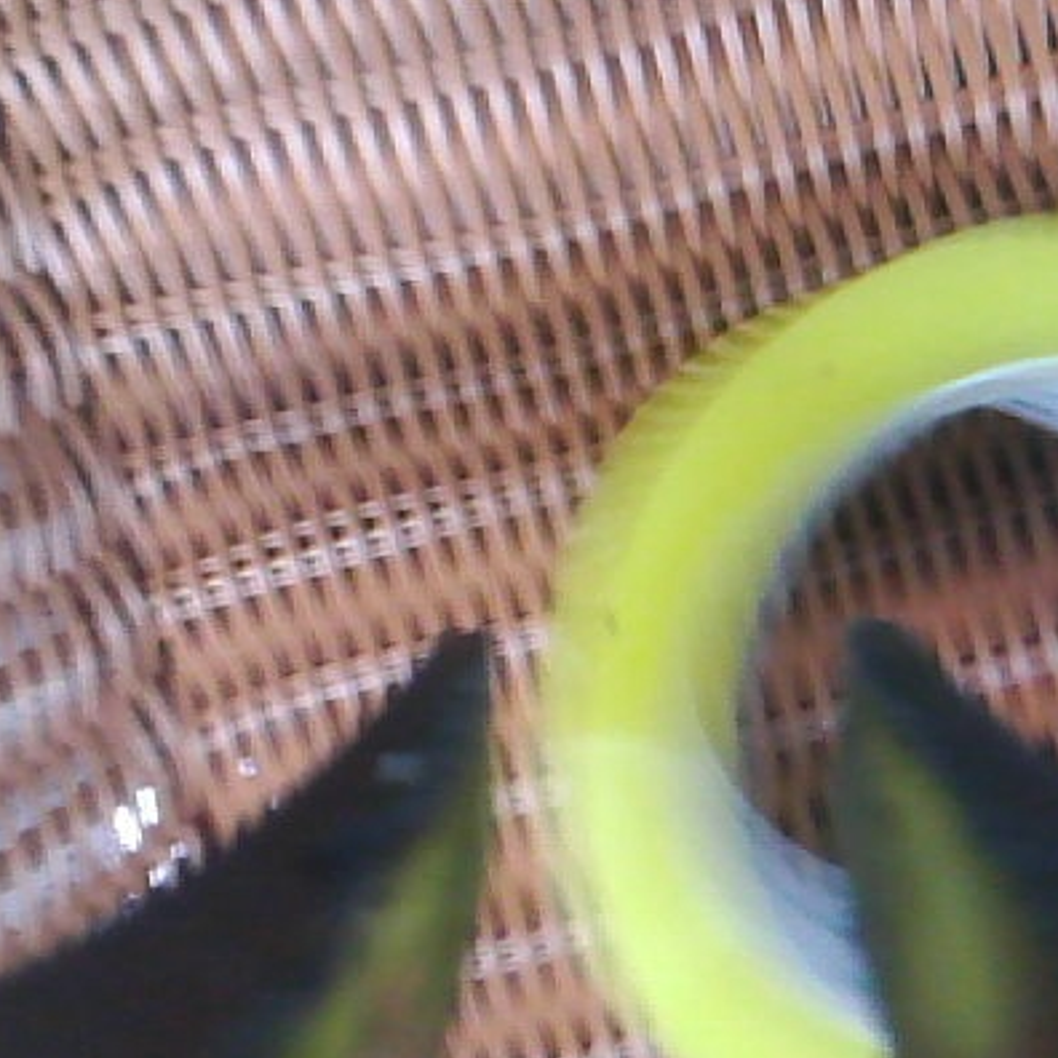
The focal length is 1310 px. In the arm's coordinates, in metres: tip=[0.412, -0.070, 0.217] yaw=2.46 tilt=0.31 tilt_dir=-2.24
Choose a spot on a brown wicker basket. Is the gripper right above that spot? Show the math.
Brown wicker basket: pixel (279, 183)
Where the gripper would land: (649, 691)
Error right in the image ≈ -0.056 m
Error up in the image ≈ 0.061 m
Image right, in the arm's axes = (cos(yaw), sin(yaw)) = (cos(2.46), sin(2.46)) = (-0.777, 0.630)
Image up, in the arm's axes = (-sin(yaw), cos(yaw)) = (-0.630, -0.777)
Move = error right * image right + error up * image up = -0.056 * (-0.777, 0.630) + 0.061 * (-0.630, -0.777) = (0.005, -0.083) m
New position = tip + move = (0.412, -0.070) + (0.005, -0.083) = (0.417, -0.153) m
Length of the move = sqrt(0.005^2 + (-0.083)^2) = 0.083 m
Lined up (within 0.02 m)? 0.083 >= 0.02, so no
